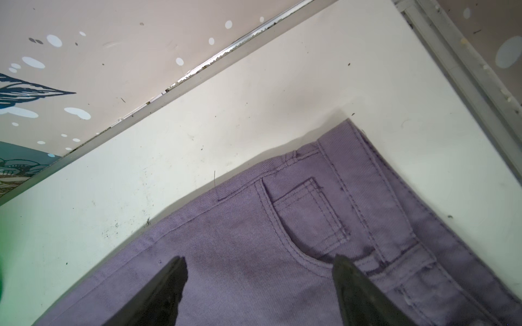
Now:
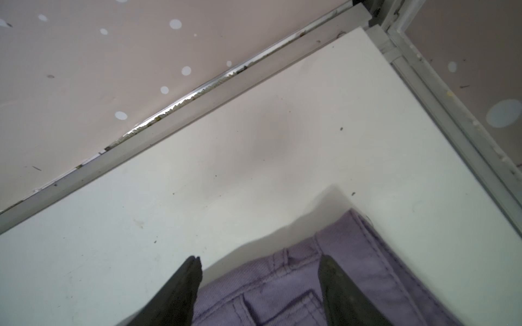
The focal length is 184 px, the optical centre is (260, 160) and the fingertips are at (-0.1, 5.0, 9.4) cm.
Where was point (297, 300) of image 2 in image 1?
[300, 184]
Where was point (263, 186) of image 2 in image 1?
[281, 110]
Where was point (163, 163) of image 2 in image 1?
[208, 96]
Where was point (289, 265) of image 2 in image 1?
[296, 157]
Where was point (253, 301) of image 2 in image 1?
[269, 183]
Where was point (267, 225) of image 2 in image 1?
[283, 137]
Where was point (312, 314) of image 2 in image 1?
[311, 192]
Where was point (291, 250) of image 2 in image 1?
[299, 150]
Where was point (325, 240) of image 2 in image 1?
[325, 139]
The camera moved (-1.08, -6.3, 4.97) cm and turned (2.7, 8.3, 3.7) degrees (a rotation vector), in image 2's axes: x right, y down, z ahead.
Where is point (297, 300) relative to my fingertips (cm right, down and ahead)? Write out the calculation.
Match in image 1: (300, 184)
Lens distortion: small
With the camera's turn undone = (300, 184) rotated by (-2.7, -8.3, -3.7) degrees = (275, 191)
Parallax in y = 191 - 300 = -109 px
Pixels from centre = 191 - 160 = 31 px
Depth = (focal length * move down - pixels from centre * move ahead) / parallax = (184 * (-6.3) - 31 * 4.97) / (-109) = (-1159.2 - 154.07) / (-109) = -1313.27 / (-109) = 12.0 cm
Right of the camera: about 2.4 cm
Down from the camera: about 8.6 cm
Offset = (right, down, depth) - fingertips = (2.4, 8.6, 12.0) - (-0.1, 5.0, 9.4) = (2.5, 3.6, 2.6) cm
If I closed now, would that point be between the fingertips? no
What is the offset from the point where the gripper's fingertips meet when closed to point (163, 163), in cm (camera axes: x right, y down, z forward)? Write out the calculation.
Match in image 1: (208, 96)
Lens distortion: small, but non-square pixels can throw off triangulation
Depth: about 17.1 cm
Right of the camera = (x - centre x) * depth / focal length = (163 - 260) * 17.1 / 184 = -9.0 cm
Down from the camera = (y - centre y) * depth / focal length = (163 - 160) * 17.1 / 184 = 0.3 cm
Offset = (right, down, depth) - fingertips = (-9.0, 0.3, 17.1) - (-0.1, 5.0, 9.4) = (-8.9, -4.7, 7.7) cm
If I closed now, would that point be between the fingertips? no
